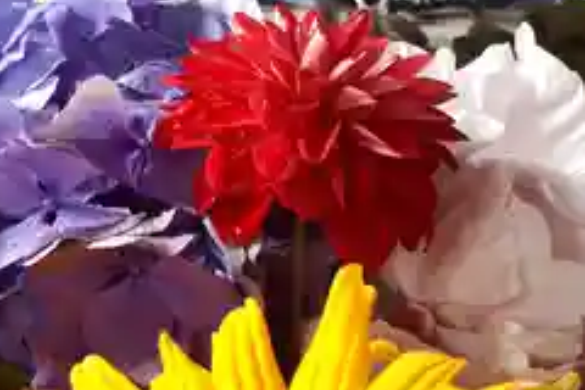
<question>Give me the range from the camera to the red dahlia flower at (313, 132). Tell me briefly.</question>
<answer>92.9 cm, roughly.</answer>
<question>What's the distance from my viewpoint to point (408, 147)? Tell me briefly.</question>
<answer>It's 94.2 cm away.</answer>
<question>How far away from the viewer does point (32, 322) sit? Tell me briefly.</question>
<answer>That's 100.8 cm.</answer>
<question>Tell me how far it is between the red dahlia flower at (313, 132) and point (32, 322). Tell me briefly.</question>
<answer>That's roughly 16.8 cm.</answer>
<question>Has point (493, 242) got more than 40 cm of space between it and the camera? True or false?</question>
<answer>True</answer>
